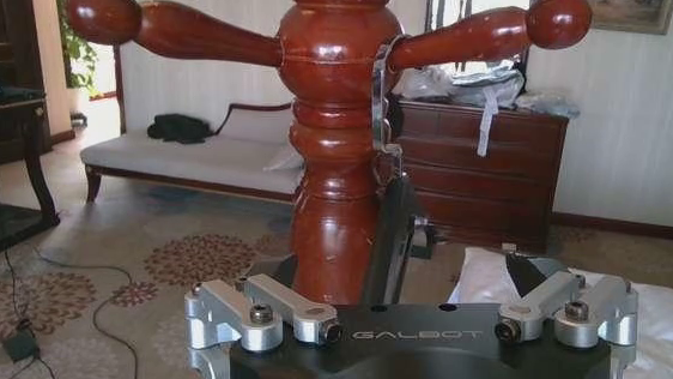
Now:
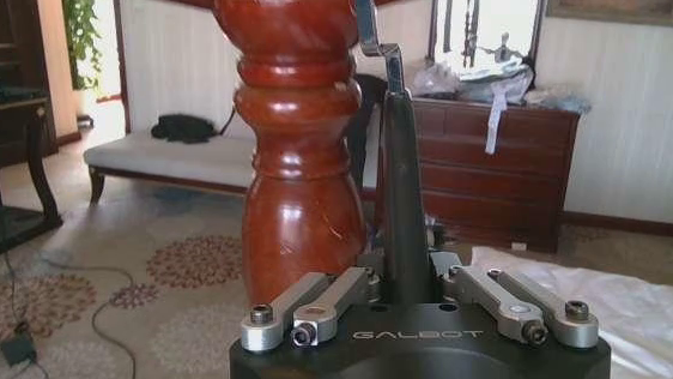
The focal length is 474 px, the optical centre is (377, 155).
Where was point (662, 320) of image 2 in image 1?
[643, 317]
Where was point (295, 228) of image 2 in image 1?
[337, 239]
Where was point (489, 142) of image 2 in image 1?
[480, 145]
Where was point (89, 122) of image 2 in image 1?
[82, 121]
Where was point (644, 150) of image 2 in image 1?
[631, 153]
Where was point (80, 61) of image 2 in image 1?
[74, 59]
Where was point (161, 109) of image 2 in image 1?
[157, 109]
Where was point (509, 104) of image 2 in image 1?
[500, 109]
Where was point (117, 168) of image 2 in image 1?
[115, 168]
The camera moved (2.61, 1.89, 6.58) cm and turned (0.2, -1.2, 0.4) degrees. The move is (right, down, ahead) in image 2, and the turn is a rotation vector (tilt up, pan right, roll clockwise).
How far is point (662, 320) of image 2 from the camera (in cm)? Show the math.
Match in image 1: (643, 317)
Lens distortion: small
Corrected for the turn = (643, 317) rotated by (-0.2, 1.2, -0.4) degrees = (658, 319)
Shift in x = 658 - 662 = -4 px, too small to triangulate
Estimated depth ≈ 124.0 cm
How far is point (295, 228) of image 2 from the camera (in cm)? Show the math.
Match in image 1: (337, 239)
Lens distortion: small
Corrected for the turn = (337, 239) rotated by (-0.2, 1.2, -0.4) degrees = (348, 241)
Shift in x = 348 - 295 = 53 px
Pixels from centre = 348 - 377 = -29 px
Depth = (focal length · move right - pixels from centre · move ahead) / shift = (474 · 2.61 - (-29) · 6.58) / 53 = (1237.14 - (-190.82)) / 53 = 1427.96 / 53 = 26.9 cm
